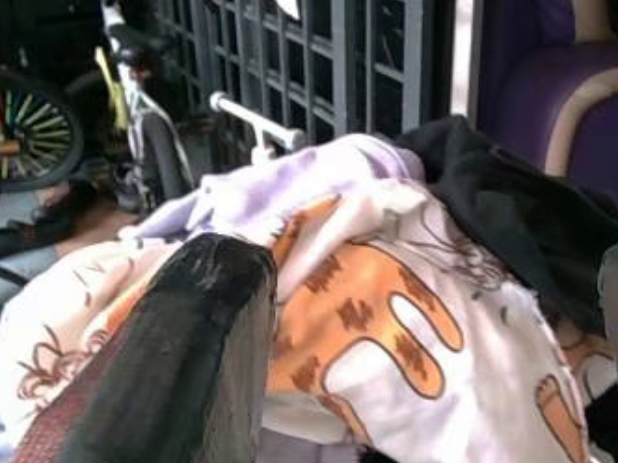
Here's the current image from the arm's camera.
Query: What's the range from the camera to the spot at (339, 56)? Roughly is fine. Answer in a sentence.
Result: The distance from the camera to the spot at (339, 56) is 131cm.
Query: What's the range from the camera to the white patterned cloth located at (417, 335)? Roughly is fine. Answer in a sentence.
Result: The distance from the camera to the white patterned cloth located at (417, 335) is 25cm.
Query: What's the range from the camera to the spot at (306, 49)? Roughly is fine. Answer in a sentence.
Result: The distance from the camera to the spot at (306, 49) is 145cm.
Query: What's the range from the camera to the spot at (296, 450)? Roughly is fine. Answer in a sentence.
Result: The distance from the camera to the spot at (296, 450) is 25cm.
